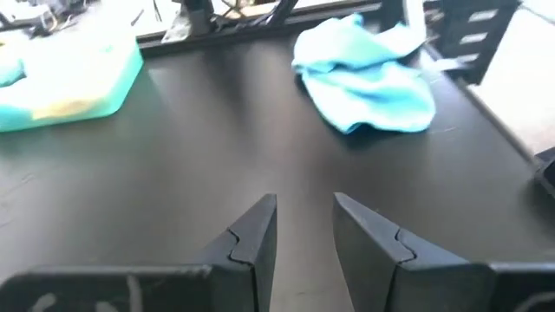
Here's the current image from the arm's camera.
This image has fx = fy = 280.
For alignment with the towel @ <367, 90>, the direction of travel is right.
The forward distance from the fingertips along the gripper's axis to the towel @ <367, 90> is 26 cm.
